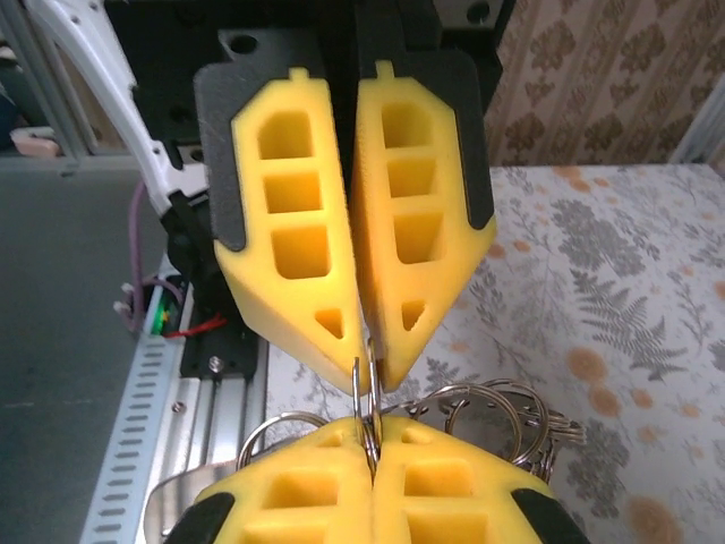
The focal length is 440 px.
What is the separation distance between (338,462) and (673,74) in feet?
2.818

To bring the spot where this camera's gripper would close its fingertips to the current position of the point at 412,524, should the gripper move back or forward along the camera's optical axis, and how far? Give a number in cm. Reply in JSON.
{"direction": "back", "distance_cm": 3.6}

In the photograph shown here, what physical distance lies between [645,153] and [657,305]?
417 millimetres

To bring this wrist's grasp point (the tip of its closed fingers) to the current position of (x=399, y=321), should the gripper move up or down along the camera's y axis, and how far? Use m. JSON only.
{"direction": "up", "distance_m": 0.026}

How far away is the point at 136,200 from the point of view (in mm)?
379

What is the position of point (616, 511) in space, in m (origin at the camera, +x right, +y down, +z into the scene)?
(0.204, 0.195, 0.355)

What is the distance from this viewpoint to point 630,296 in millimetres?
519

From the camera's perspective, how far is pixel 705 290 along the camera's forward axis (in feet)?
1.740

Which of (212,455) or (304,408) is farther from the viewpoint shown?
(304,408)

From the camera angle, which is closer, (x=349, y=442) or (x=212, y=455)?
(x=349, y=442)

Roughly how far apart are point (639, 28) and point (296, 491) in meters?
0.795

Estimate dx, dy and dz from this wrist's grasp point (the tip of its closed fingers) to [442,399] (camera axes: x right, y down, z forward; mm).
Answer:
(68, 80, 306)

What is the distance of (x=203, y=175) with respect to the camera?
0.373 m

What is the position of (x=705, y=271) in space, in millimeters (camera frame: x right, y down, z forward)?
(430, 0, 554)

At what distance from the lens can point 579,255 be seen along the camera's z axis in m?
0.563

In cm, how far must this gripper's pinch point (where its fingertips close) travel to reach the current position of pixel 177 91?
9.6

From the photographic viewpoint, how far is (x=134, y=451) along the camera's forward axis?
0.370 metres

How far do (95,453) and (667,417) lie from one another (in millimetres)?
515

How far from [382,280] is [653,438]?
43.3cm

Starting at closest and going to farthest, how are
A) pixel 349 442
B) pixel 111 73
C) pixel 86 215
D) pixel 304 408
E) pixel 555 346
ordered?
pixel 349 442 → pixel 111 73 → pixel 304 408 → pixel 555 346 → pixel 86 215

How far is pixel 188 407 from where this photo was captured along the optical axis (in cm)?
39.9

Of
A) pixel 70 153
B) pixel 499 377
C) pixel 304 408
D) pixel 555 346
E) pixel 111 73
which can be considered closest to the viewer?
pixel 111 73

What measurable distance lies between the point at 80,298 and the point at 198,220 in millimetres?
218

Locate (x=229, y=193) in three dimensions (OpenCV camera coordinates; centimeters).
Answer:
(-2.6, -1.5, 8.5)

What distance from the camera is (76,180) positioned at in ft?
2.033

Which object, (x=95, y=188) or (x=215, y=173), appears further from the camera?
(x=95, y=188)

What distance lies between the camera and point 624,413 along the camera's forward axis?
41.5 centimetres
